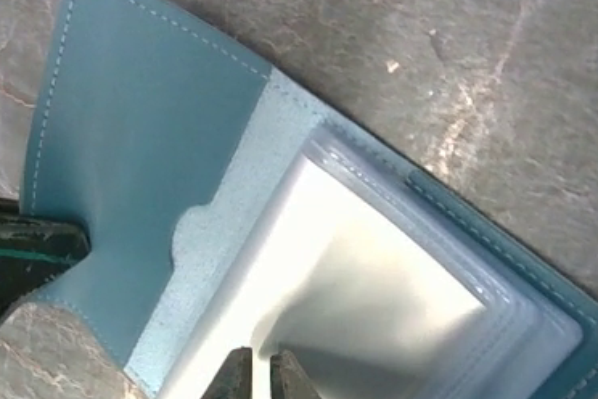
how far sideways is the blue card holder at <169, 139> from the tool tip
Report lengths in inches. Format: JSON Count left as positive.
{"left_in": 0.9}
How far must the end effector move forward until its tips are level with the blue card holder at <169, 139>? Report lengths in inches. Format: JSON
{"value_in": 2.2}
